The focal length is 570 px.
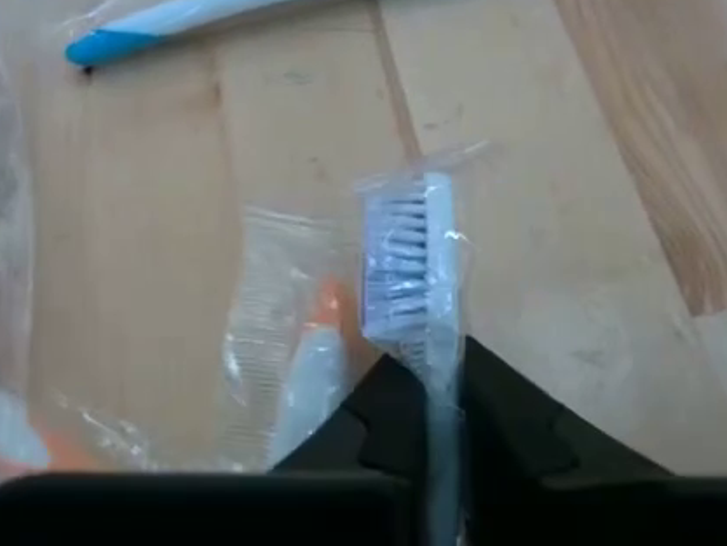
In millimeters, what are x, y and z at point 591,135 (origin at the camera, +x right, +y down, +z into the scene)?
(50, -30, 121)

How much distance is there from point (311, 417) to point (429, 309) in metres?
0.03

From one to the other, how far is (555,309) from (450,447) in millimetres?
37

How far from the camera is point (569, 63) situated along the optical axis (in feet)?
0.42

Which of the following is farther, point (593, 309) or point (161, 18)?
point (161, 18)

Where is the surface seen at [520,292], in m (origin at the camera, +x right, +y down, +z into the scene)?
(0.031, 0.004, 0.111)

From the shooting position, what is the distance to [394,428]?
0.226 feet

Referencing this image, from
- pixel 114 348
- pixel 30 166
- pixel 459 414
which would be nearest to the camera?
pixel 459 414

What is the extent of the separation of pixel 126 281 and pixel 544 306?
8.4cm

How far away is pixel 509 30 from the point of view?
5.21 inches

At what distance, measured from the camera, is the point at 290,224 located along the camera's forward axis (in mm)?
119

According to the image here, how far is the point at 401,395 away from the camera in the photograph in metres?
0.08

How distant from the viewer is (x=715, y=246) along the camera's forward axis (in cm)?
11.1

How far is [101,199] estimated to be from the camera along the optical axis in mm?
127

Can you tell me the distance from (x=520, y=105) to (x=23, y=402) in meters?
0.12

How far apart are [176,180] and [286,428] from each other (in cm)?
6.1

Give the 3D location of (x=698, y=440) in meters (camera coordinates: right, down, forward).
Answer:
(0.060, 0.030, 0.099)

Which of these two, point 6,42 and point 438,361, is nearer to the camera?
point 438,361

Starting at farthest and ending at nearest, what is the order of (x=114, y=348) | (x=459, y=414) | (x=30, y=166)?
(x=30, y=166) → (x=114, y=348) → (x=459, y=414)

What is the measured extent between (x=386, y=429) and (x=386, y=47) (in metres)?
0.10

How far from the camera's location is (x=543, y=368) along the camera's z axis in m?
0.11

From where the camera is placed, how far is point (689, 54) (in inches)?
4.96
